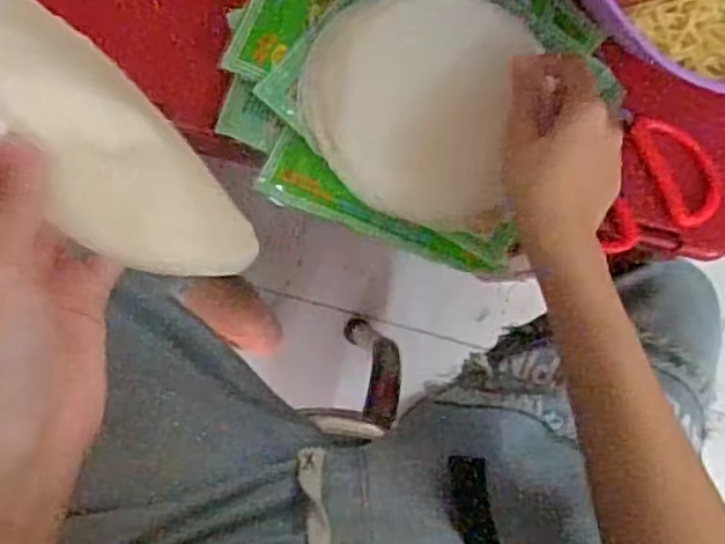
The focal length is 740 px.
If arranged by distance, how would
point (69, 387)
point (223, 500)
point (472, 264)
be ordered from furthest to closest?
point (472, 264) → point (223, 500) → point (69, 387)

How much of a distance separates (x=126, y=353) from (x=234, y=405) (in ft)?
0.250

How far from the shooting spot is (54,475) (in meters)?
0.258

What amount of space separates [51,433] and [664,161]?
431mm

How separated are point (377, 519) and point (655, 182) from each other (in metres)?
0.300

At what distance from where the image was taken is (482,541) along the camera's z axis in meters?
0.404

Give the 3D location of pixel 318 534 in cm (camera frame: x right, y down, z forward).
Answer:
(-2.2, 13.0, 37.2)

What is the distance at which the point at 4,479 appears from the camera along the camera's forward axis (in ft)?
0.792

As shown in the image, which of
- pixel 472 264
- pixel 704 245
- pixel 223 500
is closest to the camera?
pixel 223 500

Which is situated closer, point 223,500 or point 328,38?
point 223,500

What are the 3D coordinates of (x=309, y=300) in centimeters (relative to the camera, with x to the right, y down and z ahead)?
(-7.2, 3.8, 99.9)

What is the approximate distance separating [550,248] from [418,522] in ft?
0.537

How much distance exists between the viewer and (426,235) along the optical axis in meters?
0.477

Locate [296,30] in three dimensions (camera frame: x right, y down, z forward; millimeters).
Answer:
(-44, -159, 486)

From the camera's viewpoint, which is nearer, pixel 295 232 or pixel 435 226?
pixel 435 226

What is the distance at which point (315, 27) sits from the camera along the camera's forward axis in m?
0.489

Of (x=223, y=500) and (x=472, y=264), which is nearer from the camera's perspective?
(x=223, y=500)

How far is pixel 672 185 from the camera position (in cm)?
51.4

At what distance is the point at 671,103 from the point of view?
0.521 meters

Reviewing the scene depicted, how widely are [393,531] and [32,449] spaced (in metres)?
0.201

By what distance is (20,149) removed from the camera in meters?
0.261

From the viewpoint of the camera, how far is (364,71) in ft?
1.570

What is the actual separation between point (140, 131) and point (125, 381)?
0.726ft
